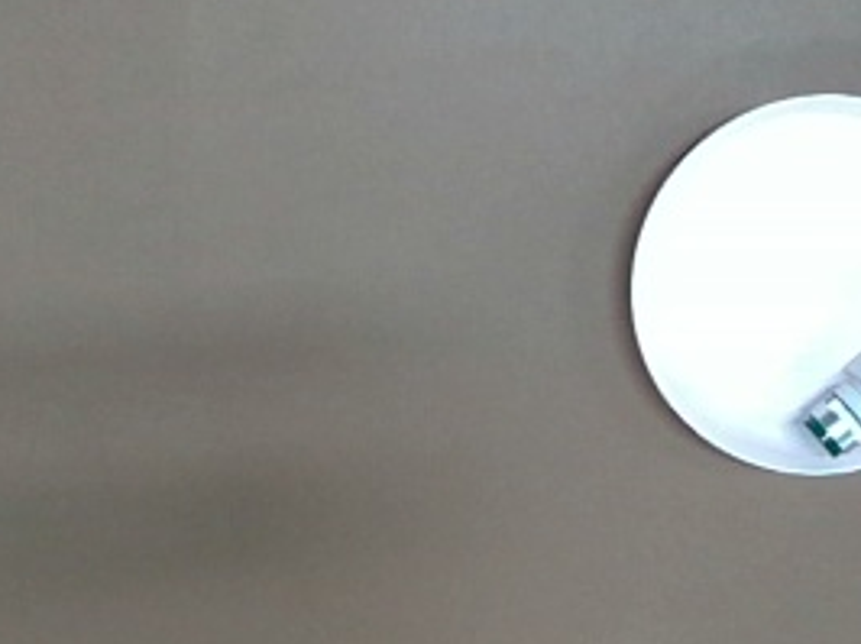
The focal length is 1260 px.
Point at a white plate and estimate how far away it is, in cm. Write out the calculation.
Location: (827, 221)
Opposite edges: (822, 95), (822, 474)
Apparent size = 474 − 95 = 379 px
Physical size ≈ 18.4 cm
Distance = focal length × physical size / apparent size = 1260 × 18.4 / 379 = 61.2 cm
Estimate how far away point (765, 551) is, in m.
0.634
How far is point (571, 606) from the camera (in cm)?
63.8
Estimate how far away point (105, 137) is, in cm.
61.4
